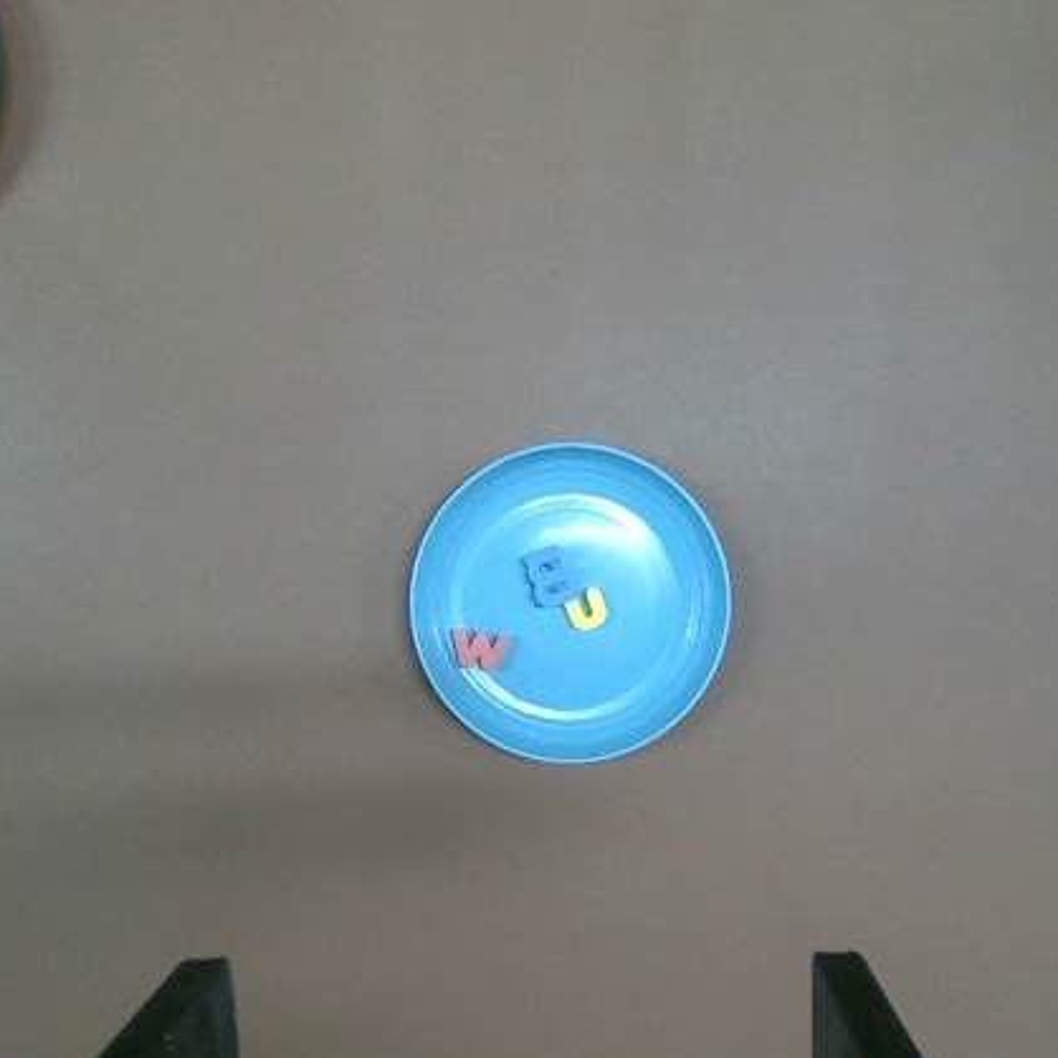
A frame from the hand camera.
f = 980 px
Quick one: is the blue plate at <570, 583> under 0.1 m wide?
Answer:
no
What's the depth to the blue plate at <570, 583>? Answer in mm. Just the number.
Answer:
618
